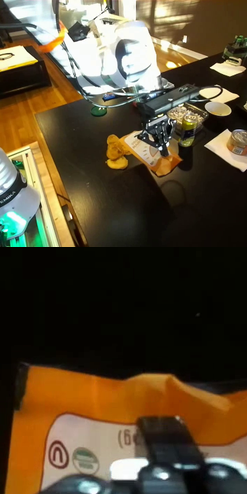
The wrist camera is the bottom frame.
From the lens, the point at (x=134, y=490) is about 12.7 cm away.
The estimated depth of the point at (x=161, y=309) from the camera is 35.2 cm.
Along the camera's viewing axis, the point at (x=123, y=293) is 35.3 cm out.
